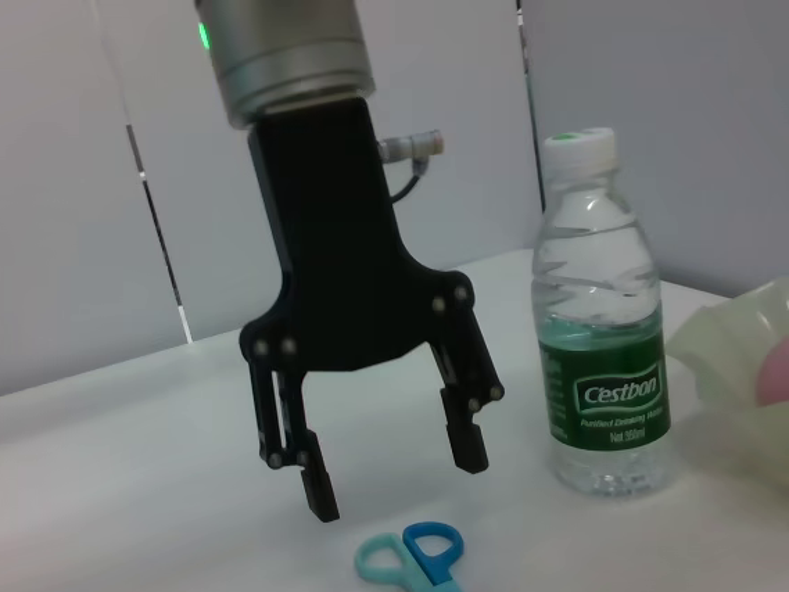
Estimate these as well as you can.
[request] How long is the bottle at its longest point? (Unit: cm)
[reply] 17.6 cm.
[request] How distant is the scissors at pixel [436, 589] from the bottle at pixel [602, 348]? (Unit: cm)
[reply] 13.4 cm.
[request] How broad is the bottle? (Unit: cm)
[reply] 5.8 cm.
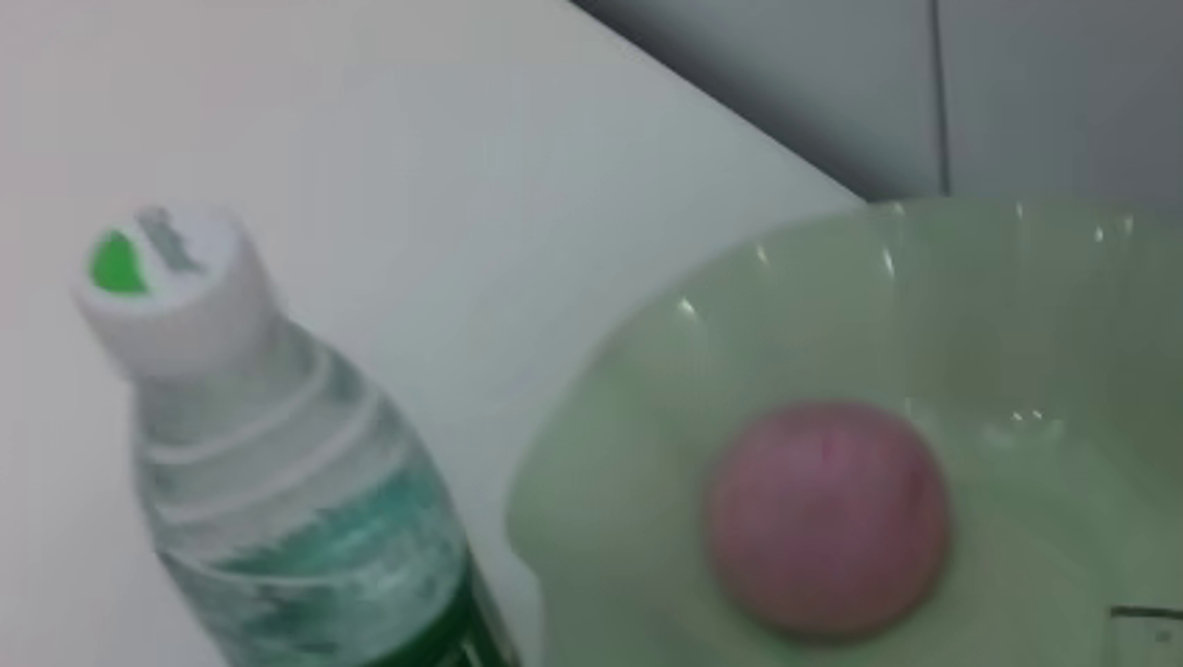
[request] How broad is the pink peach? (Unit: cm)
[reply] 6.4 cm.
